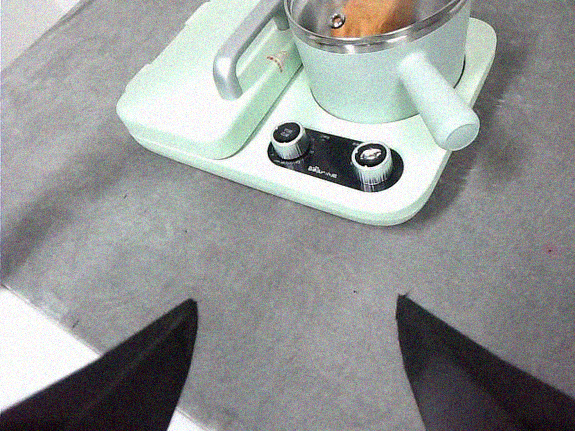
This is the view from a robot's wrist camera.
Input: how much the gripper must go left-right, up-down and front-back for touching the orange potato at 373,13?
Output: Right by 6.4 cm, up by 10.5 cm and forward by 26.9 cm
